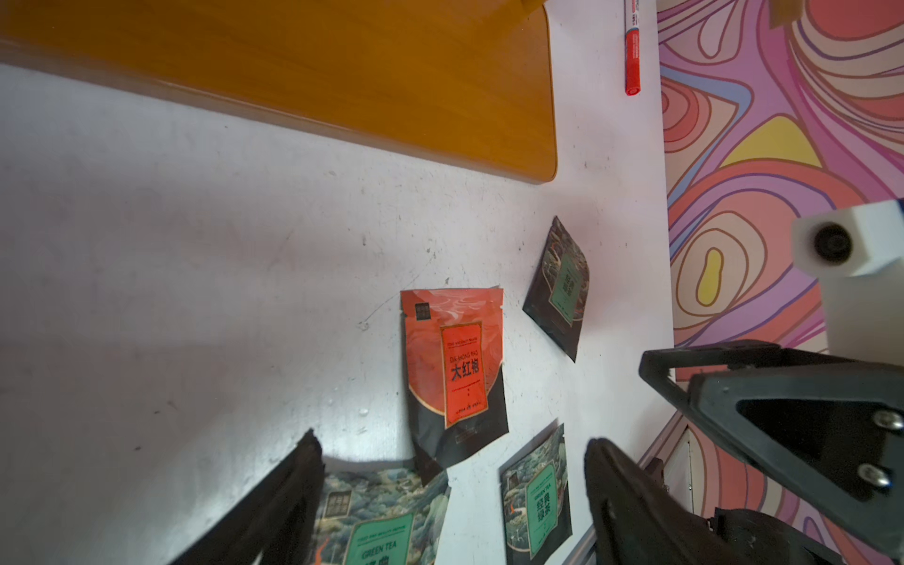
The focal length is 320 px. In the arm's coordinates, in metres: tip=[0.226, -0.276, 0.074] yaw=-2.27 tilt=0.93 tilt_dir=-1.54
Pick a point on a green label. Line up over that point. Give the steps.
Green label: at (378, 544)
Spot straight below the gripper: (354, 410)
Error right in the image ≈ 0.010 m
Error up in the image ≈ -0.054 m
Image right, in the arm's axes = (cos(yaw), sin(yaw)) = (cos(-2.27), sin(-2.27)) = (-0.644, -0.765)
Image up, in the arm's axes = (-sin(yaw), cos(yaw)) = (0.765, -0.644)
Move = error right × image right + error up × image up = 0.010 × (-0.644, -0.765) + (-0.054) × (0.765, -0.644) = (-0.048, 0.027) m
Target = tip + move = (0.226, -0.276) + (-0.048, 0.027) = (0.178, -0.249) m
Distance to move = √((-0.048)² + 0.027²) = 0.055 m
Lined up to begin with (within 0.02 m)? 0.055 ≥ 0.02, so no
